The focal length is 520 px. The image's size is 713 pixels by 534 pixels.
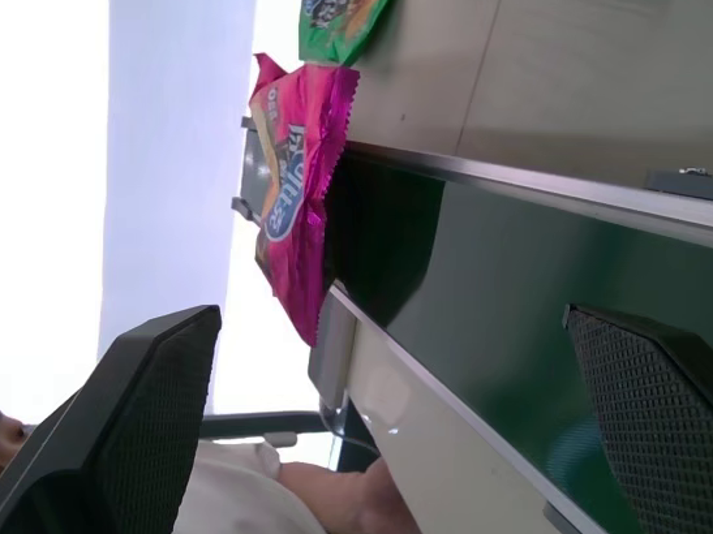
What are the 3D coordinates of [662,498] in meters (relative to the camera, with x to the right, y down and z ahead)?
(0.044, 0.033, 0.074)

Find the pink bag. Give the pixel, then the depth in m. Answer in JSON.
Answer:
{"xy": [300, 192], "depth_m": 0.275}

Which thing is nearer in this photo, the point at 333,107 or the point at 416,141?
the point at 333,107

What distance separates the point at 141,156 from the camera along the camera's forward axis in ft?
2.71

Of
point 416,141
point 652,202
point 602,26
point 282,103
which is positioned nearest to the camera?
point 652,202

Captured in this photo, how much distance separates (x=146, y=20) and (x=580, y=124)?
0.72 m

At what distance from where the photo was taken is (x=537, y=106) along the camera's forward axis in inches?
10.57

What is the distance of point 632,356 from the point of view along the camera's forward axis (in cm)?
8.0

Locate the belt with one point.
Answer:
[515, 296]

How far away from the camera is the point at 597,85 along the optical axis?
0.765ft

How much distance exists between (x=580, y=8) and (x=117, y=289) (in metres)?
0.86

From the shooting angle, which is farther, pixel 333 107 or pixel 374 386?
pixel 374 386

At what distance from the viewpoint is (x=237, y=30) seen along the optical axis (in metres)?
0.79

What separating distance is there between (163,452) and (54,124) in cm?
85.7

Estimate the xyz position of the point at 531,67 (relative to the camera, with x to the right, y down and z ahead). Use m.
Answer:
(0.092, -0.106, 0.274)

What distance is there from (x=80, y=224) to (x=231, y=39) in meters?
0.39

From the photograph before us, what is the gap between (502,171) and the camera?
0.595ft

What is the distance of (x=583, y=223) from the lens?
0.15m

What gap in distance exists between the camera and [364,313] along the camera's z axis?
0.28m
